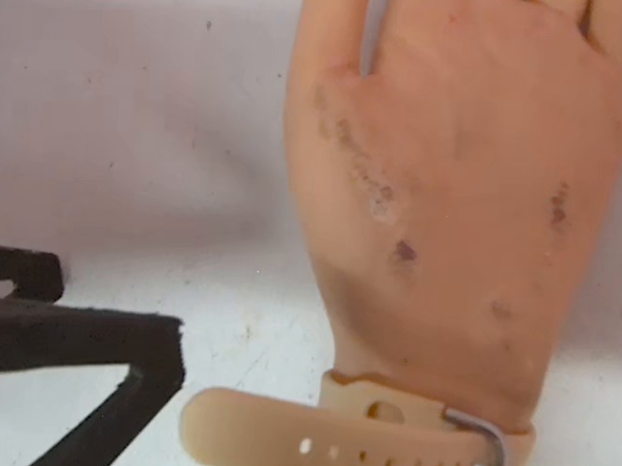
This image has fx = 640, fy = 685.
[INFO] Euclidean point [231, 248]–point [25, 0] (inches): 4.8
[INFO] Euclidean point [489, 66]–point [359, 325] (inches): 2.7
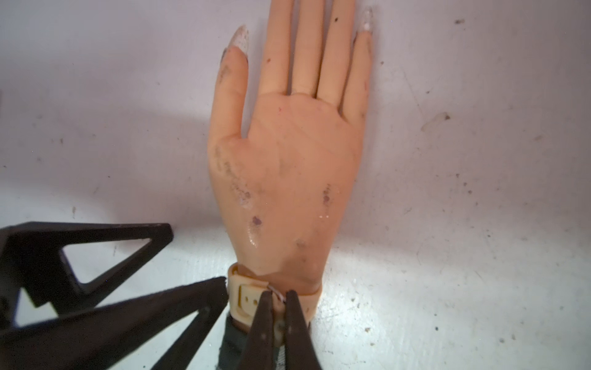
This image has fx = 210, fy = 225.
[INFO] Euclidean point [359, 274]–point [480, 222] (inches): 3.0
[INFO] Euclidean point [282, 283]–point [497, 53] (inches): 6.8
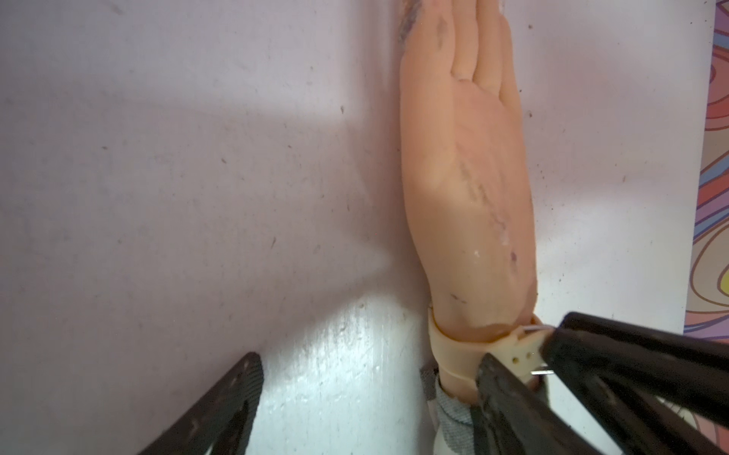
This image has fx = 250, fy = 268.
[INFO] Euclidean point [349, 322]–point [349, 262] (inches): 1.0
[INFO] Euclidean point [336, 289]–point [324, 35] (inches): 3.7
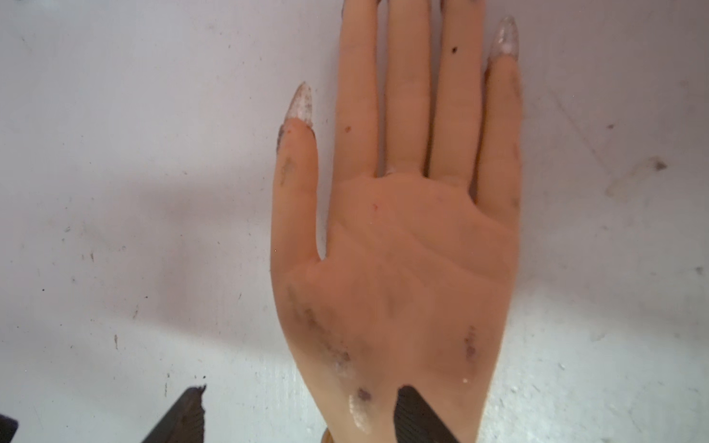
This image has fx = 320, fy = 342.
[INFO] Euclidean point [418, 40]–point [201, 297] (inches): 6.7
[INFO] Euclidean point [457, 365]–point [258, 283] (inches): 4.2
